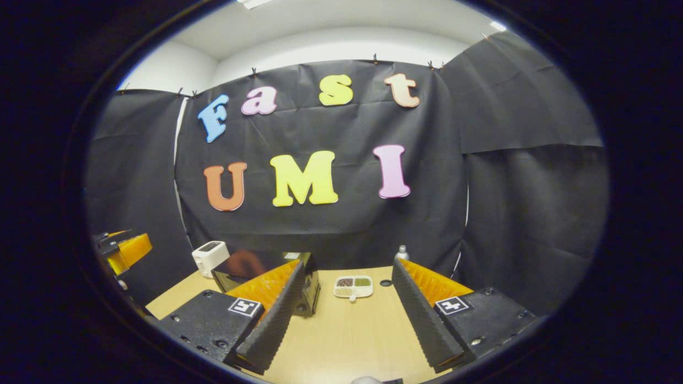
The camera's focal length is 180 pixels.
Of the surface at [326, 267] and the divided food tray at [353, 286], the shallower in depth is the divided food tray at [353, 286].
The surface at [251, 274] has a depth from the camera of 44.5 cm.
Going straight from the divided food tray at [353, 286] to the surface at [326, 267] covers 24.5 cm.
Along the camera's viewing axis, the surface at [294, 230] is 81.1 cm out.
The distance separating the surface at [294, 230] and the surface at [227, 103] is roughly 100.2 cm.
